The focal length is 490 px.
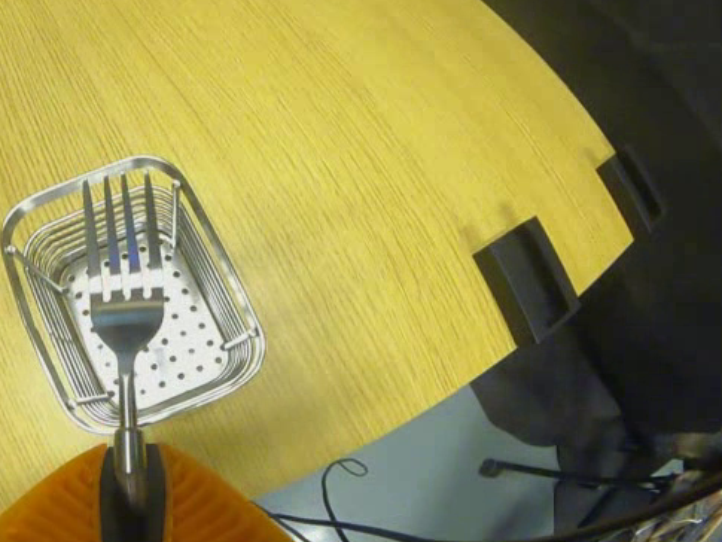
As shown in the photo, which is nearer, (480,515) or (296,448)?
(296,448)

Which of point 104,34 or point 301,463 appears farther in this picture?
point 104,34

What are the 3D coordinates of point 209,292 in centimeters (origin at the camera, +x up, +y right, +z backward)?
(-1.3, -8.0, -24.9)

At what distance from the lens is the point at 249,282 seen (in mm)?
265

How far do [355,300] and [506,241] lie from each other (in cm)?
11.3

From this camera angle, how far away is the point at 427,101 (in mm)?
351

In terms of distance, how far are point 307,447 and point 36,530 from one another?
7.33 inches

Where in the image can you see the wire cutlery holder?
(215,261)

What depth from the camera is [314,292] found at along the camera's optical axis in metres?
0.276

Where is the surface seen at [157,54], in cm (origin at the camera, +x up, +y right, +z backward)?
(17.9, -13.0, -29.4)

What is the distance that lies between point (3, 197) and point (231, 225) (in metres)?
0.142

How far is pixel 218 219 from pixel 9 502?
0.223 metres

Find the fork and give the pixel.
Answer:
(127,282)

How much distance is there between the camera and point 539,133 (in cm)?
38.5

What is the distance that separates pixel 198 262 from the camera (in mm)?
242

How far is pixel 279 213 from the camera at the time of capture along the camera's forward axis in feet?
0.926

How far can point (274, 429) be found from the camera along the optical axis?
0.248m

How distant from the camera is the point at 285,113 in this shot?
30.6cm

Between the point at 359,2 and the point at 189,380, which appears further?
the point at 359,2
